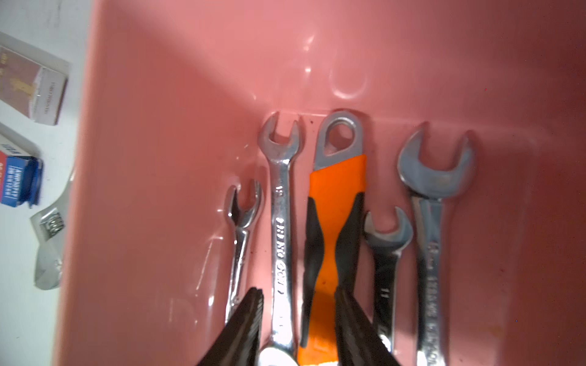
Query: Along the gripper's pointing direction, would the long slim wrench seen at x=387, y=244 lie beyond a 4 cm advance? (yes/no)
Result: no
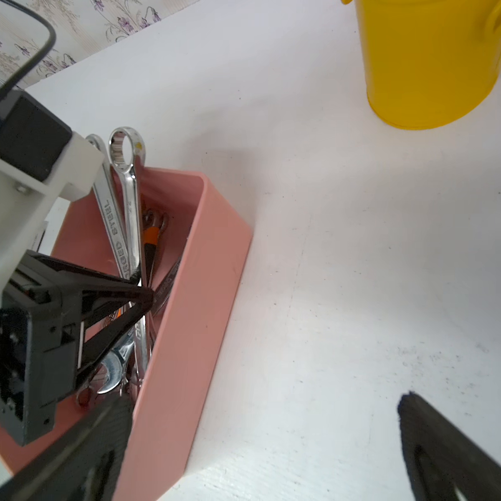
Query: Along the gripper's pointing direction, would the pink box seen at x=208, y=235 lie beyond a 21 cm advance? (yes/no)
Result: no
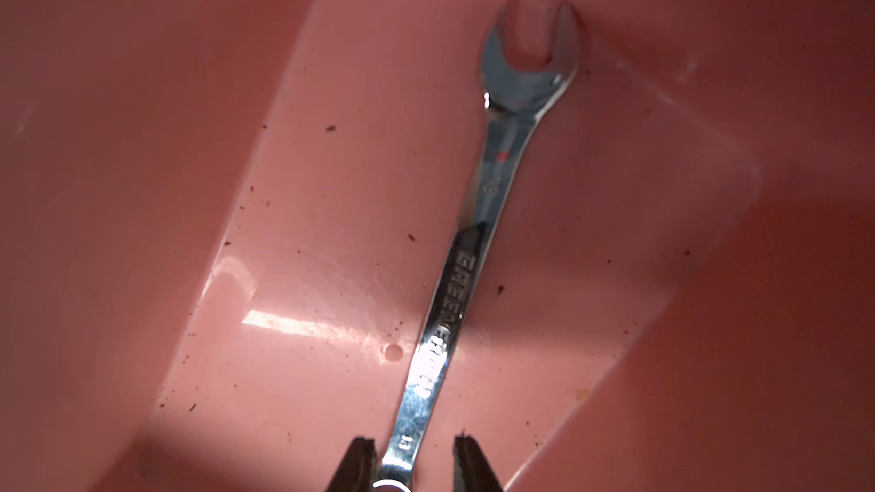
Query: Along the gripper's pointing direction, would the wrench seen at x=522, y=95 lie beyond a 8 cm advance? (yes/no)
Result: no
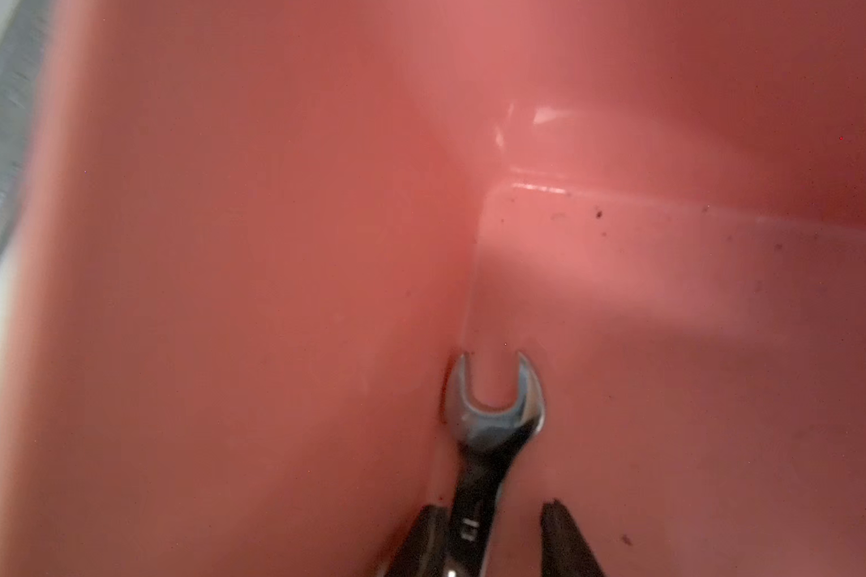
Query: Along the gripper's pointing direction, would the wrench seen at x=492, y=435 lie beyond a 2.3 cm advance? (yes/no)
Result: no
